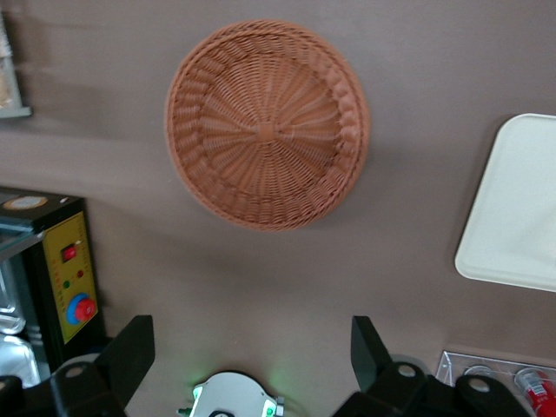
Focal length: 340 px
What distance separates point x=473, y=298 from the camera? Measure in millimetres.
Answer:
575
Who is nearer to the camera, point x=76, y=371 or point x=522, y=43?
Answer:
point x=76, y=371
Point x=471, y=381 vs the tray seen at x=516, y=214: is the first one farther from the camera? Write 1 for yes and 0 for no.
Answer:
0
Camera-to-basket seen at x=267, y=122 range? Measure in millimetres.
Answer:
513
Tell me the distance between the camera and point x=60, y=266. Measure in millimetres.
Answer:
572
